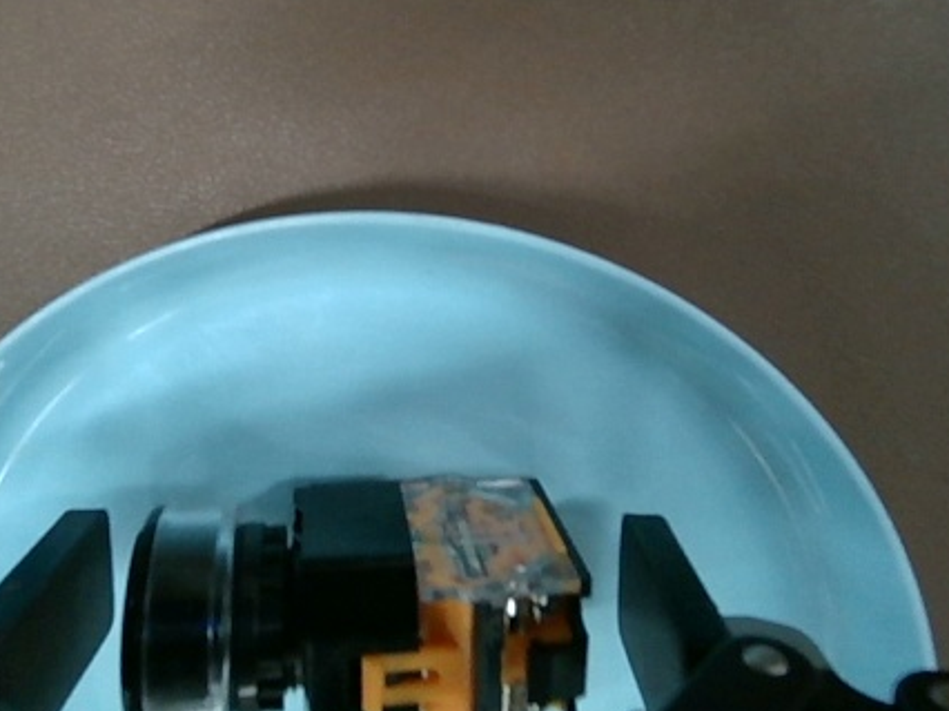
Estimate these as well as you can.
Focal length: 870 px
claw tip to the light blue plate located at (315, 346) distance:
4.9 cm.
